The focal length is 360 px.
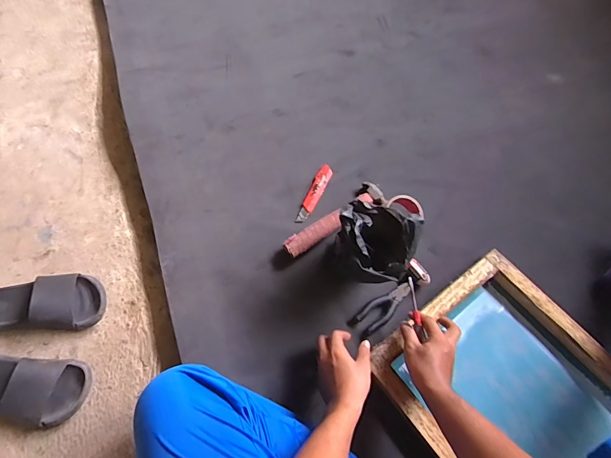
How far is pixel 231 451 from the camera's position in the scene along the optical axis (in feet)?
1.572

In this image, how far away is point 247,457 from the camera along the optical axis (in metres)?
0.481

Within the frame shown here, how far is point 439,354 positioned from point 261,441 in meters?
0.305

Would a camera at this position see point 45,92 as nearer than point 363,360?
No

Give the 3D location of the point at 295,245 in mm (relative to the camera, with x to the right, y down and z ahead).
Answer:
(-23, 34, 751)

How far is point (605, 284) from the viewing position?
72.3cm

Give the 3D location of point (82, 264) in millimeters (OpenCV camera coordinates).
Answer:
(-502, 80, 769)

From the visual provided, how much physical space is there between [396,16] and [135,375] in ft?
3.802

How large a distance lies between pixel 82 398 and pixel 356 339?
0.524 meters

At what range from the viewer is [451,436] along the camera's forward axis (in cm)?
51.7

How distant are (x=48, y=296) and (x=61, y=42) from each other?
2.631 ft

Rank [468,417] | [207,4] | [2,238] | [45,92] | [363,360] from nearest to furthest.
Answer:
[468,417] → [363,360] → [2,238] → [45,92] → [207,4]

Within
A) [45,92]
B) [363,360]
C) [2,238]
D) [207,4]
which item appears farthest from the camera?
[207,4]

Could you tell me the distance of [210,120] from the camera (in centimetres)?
88.8

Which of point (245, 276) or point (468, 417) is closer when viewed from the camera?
point (468, 417)

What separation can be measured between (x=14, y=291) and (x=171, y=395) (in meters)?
0.484

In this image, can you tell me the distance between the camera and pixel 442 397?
542 millimetres

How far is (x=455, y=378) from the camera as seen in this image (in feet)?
2.229

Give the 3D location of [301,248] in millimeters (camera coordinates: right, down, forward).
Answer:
(-10, 42, 752)

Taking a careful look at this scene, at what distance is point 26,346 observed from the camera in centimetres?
69.0

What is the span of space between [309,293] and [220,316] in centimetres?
18.8

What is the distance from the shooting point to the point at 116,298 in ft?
2.434

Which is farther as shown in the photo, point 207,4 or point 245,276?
point 207,4
